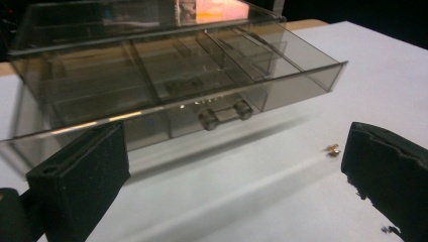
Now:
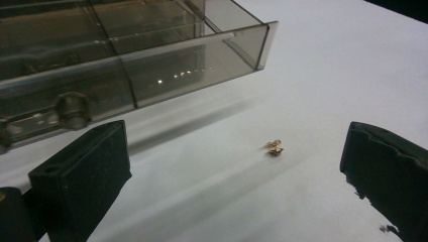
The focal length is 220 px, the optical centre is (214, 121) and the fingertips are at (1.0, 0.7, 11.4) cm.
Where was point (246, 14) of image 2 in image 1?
[323, 55]
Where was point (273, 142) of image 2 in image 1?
[332, 146]
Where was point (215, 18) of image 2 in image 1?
[293, 56]
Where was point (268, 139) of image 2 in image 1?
[327, 143]
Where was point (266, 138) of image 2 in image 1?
[325, 144]
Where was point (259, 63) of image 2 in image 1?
[331, 88]
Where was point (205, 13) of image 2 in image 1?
[284, 52]
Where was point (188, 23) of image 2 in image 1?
[264, 58]
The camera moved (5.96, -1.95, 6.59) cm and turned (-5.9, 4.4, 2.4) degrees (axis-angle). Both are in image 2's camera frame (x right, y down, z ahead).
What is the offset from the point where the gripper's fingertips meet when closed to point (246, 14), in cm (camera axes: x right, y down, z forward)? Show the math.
In image 1: (323, 55)
Lens distortion: small
Without the rotation = (323, 55) rotated by (5.9, -4.4, -2.4) degrees = (303, 28)
Parallax in x = 303 − 246 = 57 px
Pixels from centre = 303 − 214 = 89 px
Depth = (focal length × move right − pixels from centre × move ahead) ÷ parallax = (220 × 5.96 − 89 × 6.59) ÷ 57 = (1311.2 − 586.51) ÷ 57 = 724.69 ÷ 57 = 12.7 cm
Right of the camera = (x − centre x) × depth ÷ focal length = (246 − 214) × 12.7 ÷ 220 = 1.8 cm
Down from the camera = (y − centre y) × depth ÷ focal length = (14 − 121) × 12.7 ÷ 220 = -6.2 cm
Offset = (right, down, depth) − fingertips = (1.8, -6.2, 12.7) − (1.0, 0.7, 11.4) = (0.8, -6.9, 1.3) cm
Would closing now pinch that exact spot? no
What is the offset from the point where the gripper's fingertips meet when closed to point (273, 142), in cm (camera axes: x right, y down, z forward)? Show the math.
In image 1: (332, 146)
Lens distortion: small
Without the rotation = (332, 146) rotated by (5.9, -4.4, -2.4) degrees = (311, 118)
Parallax in x = 311 − 273 = 38 px
Pixels from centre = 311 − 214 = 97 px
Depth = (focal length × move right − pixels from centre × move ahead) ÷ parallax = (220 × 5.96 − 97 × 6.59) ÷ 38 = (1311.2 − 639.23) ÷ 38 = 671.97 ÷ 38 = 17.7 cm
Right of the camera = (x − centre x) × depth ÷ focal length = (273 − 214) × 17.7 ÷ 220 = 4.7 cm
Down from the camera = (y − centre y) × depth ÷ focal length = (142 − 121) × 17.7 ÷ 220 = 1.7 cm
Offset = (right, down, depth) − fingertips = (4.7, 1.7, 17.7) − (1.0, 0.7, 11.4) = (3.7, 1.0, 6.3) cm
Would closing now pinch that exact spot? no
